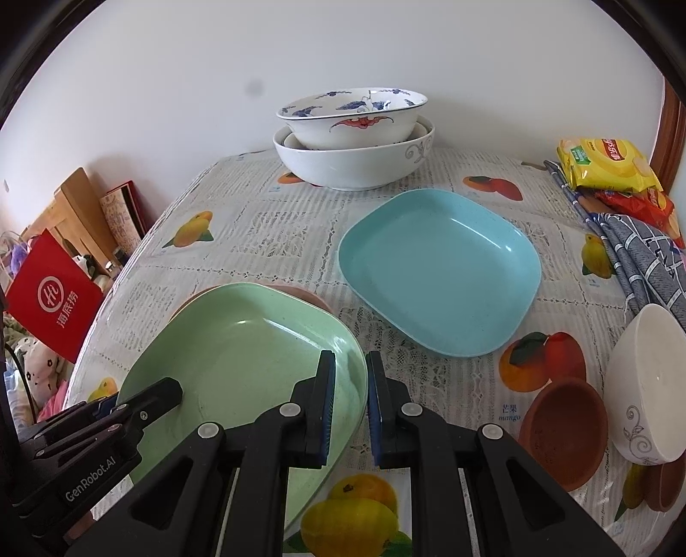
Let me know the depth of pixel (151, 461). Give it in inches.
4.0 inches

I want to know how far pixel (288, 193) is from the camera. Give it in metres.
0.308 metres

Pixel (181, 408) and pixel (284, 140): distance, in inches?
12.1 inches

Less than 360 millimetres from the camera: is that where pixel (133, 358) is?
Yes

